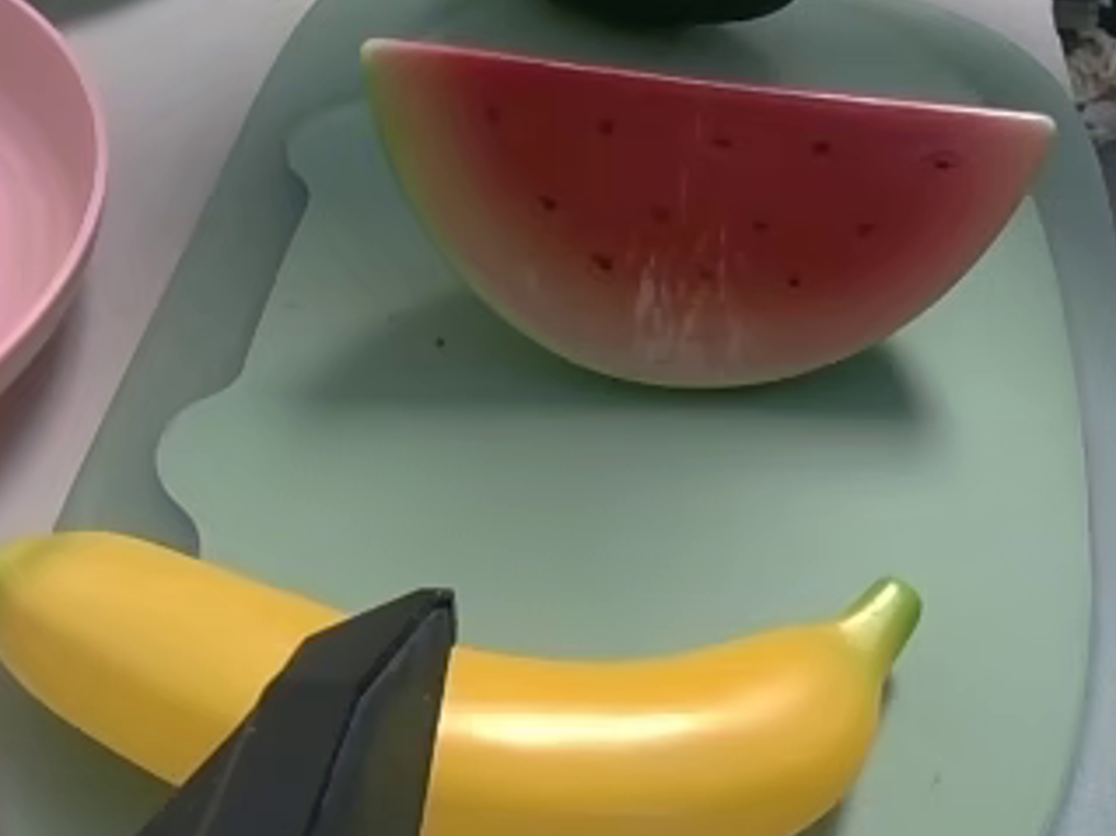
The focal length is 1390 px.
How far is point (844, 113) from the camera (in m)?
0.257
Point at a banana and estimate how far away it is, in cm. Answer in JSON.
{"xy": [589, 778], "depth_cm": 20.5}
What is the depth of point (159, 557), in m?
0.222
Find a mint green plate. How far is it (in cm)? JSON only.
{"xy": [330, 428], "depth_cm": 28.0}
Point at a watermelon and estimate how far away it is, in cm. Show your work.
Location: (697, 236)
Opposite edges: (414, 199), (971, 263)
Size in pixels = √((971 − 414)² + (263 − 199)²) = 561 px
True size ≈ 10.9 cm
Depth = focal length × true size ÷ size in pixels = 1390 × 10.9 ÷ 561 = 27.0 cm
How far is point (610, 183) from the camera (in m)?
0.261
